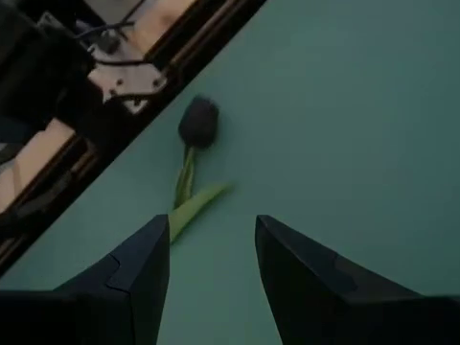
Operator: Determine whether the dark bloom seen at (198, 121) is wider than 0.07 m.
A. No B. Yes
Robot: A. No
Operator: So how far is the leaf seen at (186, 212) from the dark bloom seen at (198, 121)?
A. 0.03 m B. 0.05 m C. 0.14 m D. 0.08 m
Robot: D. 0.08 m
Operator: how big is the dark bloom seen at (198, 121) lengthwise
A. 0.13 m B. 0.05 m C. 0.08 m D. 0.22 m
Robot: B. 0.05 m
